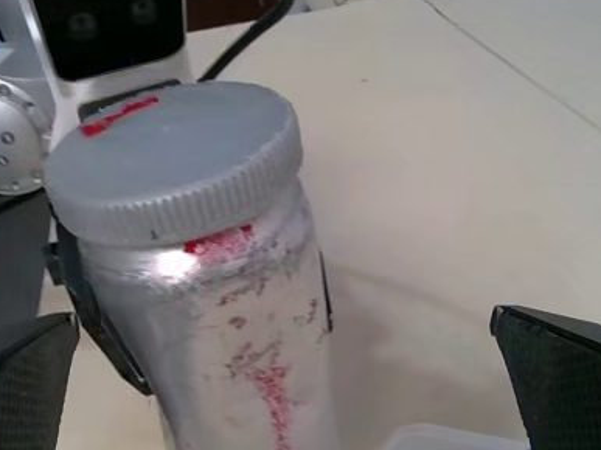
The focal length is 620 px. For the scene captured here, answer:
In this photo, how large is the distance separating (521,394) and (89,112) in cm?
15.4

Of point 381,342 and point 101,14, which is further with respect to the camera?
point 381,342

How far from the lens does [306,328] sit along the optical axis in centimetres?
12.6

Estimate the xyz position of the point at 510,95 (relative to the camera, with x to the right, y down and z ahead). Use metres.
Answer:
(0.166, -0.103, 0.514)

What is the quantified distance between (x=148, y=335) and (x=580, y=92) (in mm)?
483

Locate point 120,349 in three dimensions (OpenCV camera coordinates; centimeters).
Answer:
(-3.9, 2.7, 12.7)

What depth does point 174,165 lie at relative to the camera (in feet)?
0.349

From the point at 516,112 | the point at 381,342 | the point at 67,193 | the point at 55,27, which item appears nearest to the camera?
the point at 67,193

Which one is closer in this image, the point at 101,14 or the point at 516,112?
the point at 101,14

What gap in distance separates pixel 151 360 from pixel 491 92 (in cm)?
45.8

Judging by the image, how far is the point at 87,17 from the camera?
169 mm

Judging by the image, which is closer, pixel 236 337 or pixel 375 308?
pixel 236 337

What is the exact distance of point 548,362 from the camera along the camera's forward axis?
0.089m

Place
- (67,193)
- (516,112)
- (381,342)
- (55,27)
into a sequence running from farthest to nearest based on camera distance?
(516,112)
(381,342)
(55,27)
(67,193)

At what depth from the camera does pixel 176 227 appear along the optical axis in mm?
102

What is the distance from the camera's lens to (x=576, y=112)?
0.485m

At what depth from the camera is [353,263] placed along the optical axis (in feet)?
1.168

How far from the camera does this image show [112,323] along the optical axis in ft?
0.400

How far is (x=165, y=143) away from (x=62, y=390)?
4.8 cm

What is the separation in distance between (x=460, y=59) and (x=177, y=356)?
0.515 meters

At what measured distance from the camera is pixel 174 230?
102 millimetres

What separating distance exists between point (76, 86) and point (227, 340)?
11.1cm

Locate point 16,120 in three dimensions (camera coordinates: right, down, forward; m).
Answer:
(-0.119, -0.044, 0.251)
